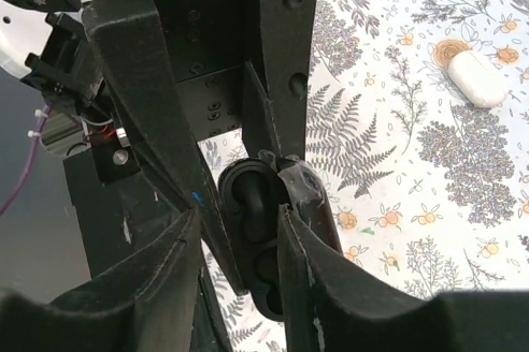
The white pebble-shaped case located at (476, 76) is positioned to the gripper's right.
